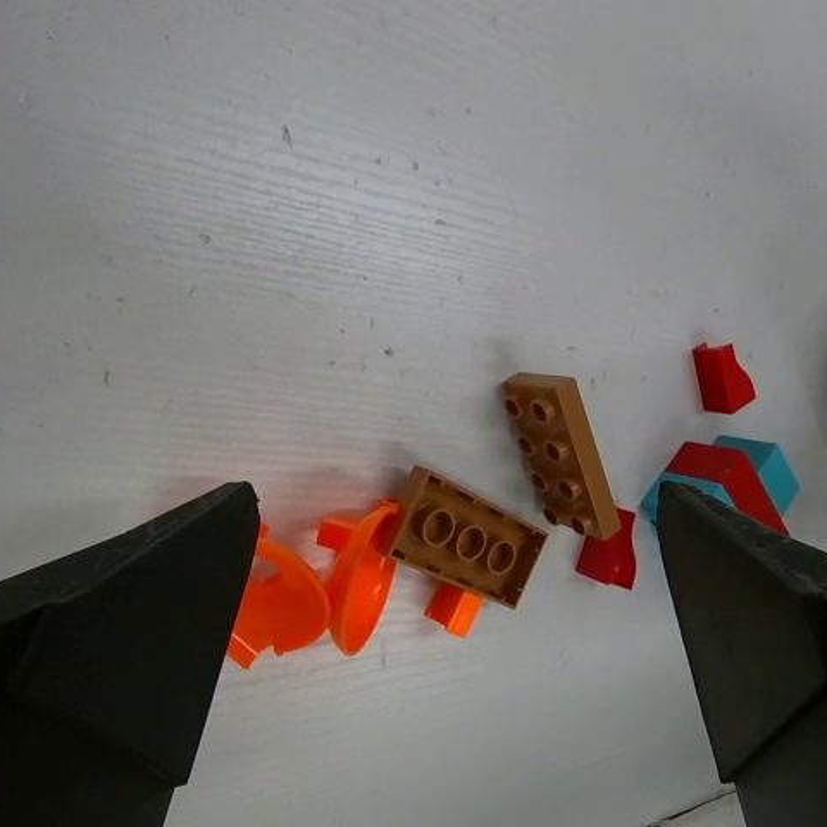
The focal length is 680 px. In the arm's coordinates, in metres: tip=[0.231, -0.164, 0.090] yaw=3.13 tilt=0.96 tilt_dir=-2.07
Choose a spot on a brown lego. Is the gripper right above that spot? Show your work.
Brown lego: at (545, 405)
Spot straight below the gripper: (321, 457)
Error right in the image ≈ 0.071 m
Error up in the image ≈ 0.016 m
Image right, in the arm's axes = (cos(yaw), sin(yaw)) = (cos(3.13), sin(3.13)) = (-1.000, 0.012)
Image up, in the arm's axes = (-sin(yaw), cos(yaw)) = (-0.012, -1.000)
Move = error right × image right + error up × image up = 0.071 × (-1.000, 0.012) + 0.016 × (-0.012, -1.000) = (-0.071, -0.015) m
Target = tip + move = (0.231, -0.164) + (-0.071, -0.015) = (0.160, -0.179) m
Distance to move = √((-0.071)² + (-0.015)²) = 0.073 m
Lined up (within 0.02 m)? 0.073 ≥ 0.02, so no
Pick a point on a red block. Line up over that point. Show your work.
Red block: at (724, 379)
Spot straight below the gripper: (321, 457)
Error right in the image ≈ 0.183 m
Error up in the image ≈ 0.023 m
Image right, in the arm's axes = (cos(yaw), sin(yaw)) = (cos(3.13), sin(3.13)) = (-1.000, 0.012)
Image up, in the arm's axes = (-sin(yaw), cos(yaw)) = (-0.012, -1.000)
Move = error right × image right + error up × image up = 0.183 × (-1.000, 0.012) + 0.023 × (-0.012, -1.000) = (-0.183, -0.021) m
Target = tip + move = (0.231, -0.164) + (-0.183, -0.021) = (0.048, -0.185) m
Distance to move = √((-0.183)² + (-0.021)²) = 0.184 m
Lined up before moving (within 0.02 m)? 0.184 ≥ 0.02, so no
